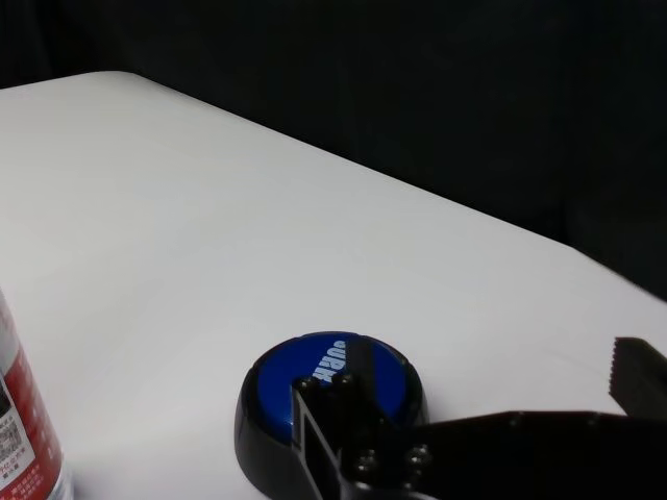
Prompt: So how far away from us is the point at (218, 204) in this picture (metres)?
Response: Maybe 0.497 m.

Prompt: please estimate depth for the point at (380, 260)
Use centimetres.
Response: Around 42.3 cm.

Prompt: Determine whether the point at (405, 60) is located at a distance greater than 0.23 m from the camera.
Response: yes

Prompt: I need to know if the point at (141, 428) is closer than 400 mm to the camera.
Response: yes

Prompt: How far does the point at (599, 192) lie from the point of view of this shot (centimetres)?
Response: Somewhere near 40.6 cm.

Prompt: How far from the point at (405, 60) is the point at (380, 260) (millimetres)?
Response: Estimated: 155 mm.

